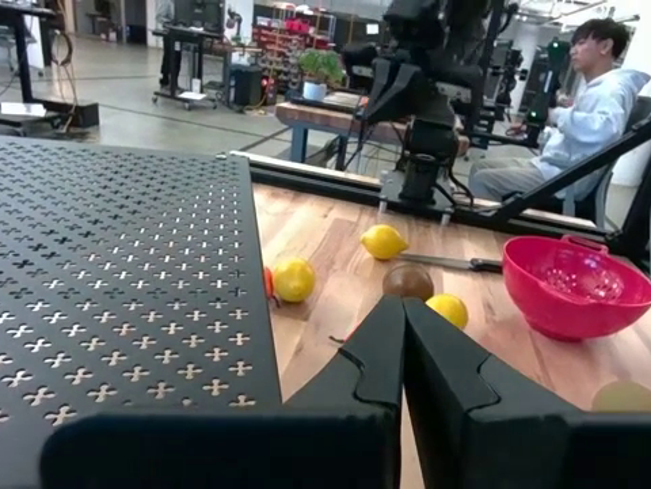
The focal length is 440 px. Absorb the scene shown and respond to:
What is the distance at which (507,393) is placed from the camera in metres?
0.059

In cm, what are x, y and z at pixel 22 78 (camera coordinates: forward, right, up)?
(415.6, -272.0, 149.8)

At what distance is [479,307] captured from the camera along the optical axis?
1.590ft

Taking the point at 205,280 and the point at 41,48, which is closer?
the point at 205,280

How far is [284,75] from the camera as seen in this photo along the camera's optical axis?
19.112ft

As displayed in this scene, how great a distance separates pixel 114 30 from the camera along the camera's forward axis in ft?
19.061

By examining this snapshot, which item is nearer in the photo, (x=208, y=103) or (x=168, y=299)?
(x=168, y=299)

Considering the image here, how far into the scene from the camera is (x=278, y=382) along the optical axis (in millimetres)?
146

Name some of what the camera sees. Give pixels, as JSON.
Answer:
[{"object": "person", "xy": [594, 101]}]

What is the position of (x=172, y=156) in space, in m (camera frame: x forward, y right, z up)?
(0.378, -0.127, 0.073)

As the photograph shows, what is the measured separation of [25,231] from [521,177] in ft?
7.275

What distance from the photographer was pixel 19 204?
25.2cm

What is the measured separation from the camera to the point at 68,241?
22.0 centimetres

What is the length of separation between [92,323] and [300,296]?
27.7 cm

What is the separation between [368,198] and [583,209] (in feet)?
5.896

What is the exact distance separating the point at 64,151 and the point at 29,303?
21.8 cm

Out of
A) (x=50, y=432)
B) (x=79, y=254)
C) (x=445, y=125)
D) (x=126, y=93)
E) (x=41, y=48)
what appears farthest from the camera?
(x=126, y=93)

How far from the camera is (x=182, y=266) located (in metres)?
0.210
